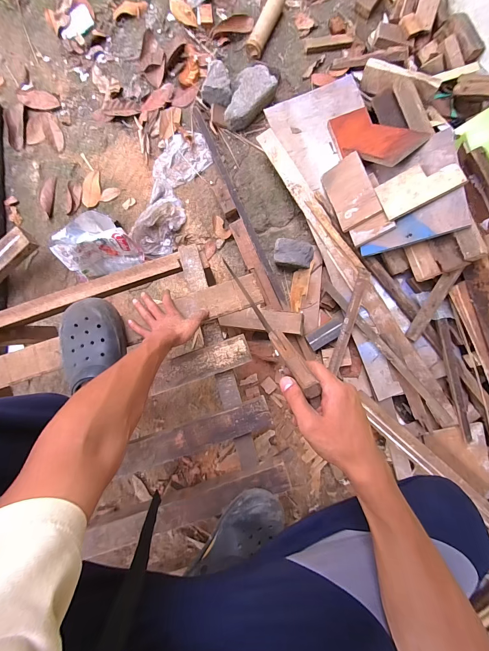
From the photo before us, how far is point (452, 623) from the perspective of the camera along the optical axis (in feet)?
0.85

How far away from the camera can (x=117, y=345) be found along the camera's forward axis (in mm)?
543

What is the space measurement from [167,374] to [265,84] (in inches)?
34.09

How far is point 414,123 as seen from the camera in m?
0.75

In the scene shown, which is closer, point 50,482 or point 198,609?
point 50,482

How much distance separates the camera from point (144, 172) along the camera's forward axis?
36.11 inches

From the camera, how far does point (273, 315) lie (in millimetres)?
846

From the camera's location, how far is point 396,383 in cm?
86.0

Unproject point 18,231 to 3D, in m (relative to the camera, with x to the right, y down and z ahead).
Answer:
(-0.621, -0.259, 0.797)

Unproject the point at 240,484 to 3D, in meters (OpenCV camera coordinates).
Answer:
(-0.009, 0.336, 0.611)

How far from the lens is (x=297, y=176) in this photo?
33.31 inches

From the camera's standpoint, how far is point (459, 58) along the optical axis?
0.79 meters

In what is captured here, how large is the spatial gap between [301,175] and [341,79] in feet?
1.00

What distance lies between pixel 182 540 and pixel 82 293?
844 millimetres

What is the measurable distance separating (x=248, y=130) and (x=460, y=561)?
1106 mm

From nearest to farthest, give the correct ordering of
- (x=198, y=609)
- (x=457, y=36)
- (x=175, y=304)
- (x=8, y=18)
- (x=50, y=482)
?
1. (x=50, y=482)
2. (x=198, y=609)
3. (x=175, y=304)
4. (x=457, y=36)
5. (x=8, y=18)

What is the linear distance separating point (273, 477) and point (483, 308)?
68.8 centimetres

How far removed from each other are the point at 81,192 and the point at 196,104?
45.2cm

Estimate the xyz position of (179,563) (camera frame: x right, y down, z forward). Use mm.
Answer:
(-141, 516, 628)

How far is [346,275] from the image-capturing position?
853 millimetres

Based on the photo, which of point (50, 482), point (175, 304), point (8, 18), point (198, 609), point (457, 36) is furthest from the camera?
point (8, 18)

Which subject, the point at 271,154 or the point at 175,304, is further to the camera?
the point at 271,154

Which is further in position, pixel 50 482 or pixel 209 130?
pixel 209 130
